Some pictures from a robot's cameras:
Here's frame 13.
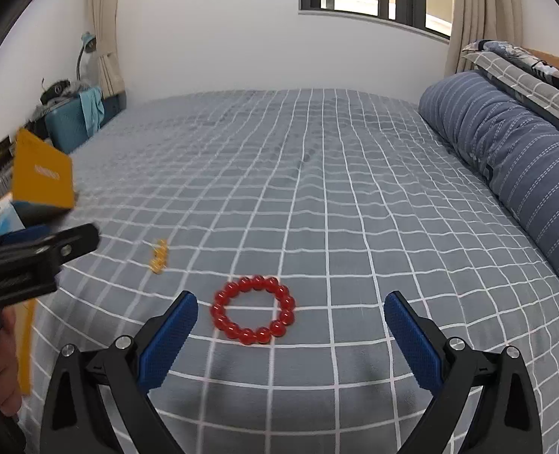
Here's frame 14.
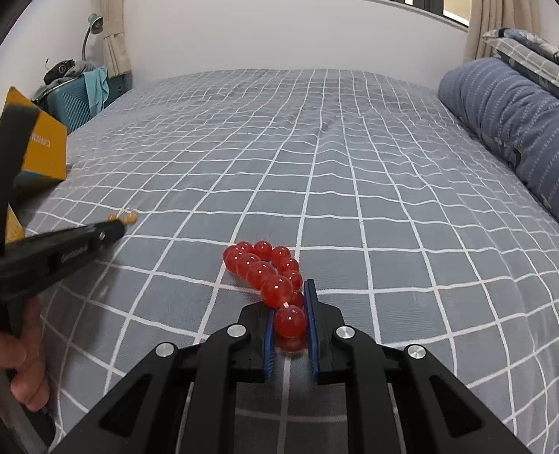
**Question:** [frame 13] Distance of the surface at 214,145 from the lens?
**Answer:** ~0.552 m.

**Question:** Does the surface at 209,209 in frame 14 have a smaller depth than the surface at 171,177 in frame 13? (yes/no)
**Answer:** Yes.

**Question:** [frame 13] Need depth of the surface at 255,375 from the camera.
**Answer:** ~0.152 m.

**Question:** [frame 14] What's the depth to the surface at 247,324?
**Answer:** ~0.082 m.

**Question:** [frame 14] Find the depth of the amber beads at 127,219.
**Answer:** ~0.196 m.

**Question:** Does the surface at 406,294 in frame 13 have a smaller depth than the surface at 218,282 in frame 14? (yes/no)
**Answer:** No.

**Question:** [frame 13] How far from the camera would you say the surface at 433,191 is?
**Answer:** ~0.375 m.

